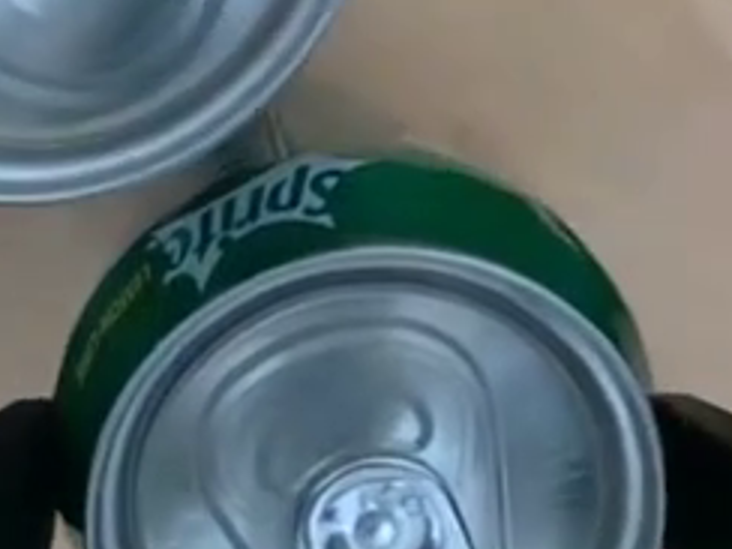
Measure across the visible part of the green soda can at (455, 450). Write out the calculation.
True size ≈ 5.2 cm
Edges: (88, 487), (655, 430)
Apparent size = √((655 − 88)² + (487 − 430)²) = 570 px
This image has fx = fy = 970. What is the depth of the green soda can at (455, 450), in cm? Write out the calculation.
Distance from the camera = focal length × true size / apparent size = 970 × 5.2 / 570 = 8.8 cm
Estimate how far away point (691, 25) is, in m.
0.200
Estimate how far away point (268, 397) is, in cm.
8.7
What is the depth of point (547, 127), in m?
0.205
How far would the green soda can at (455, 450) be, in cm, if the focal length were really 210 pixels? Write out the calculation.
Distance from the camera = focal length × true size / apparent size = 210 × 5.2 / 570 = 1.9 cm
